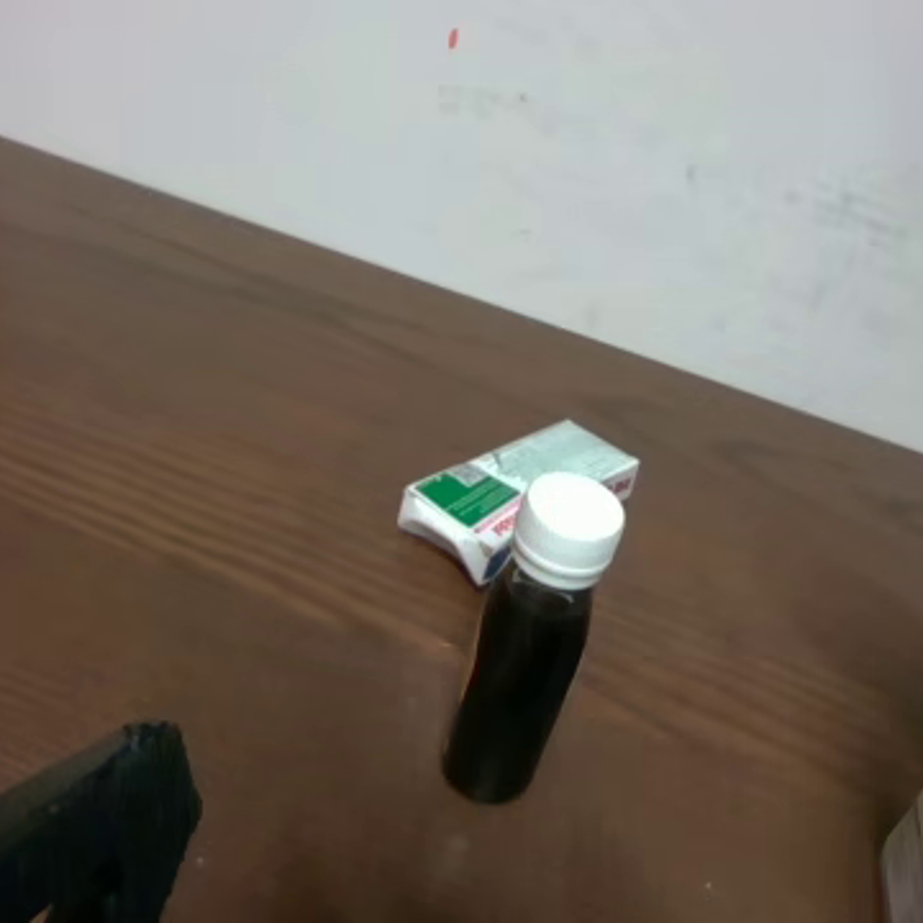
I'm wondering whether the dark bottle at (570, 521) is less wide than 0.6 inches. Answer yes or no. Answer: no
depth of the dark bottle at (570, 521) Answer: about 23.0 centimetres
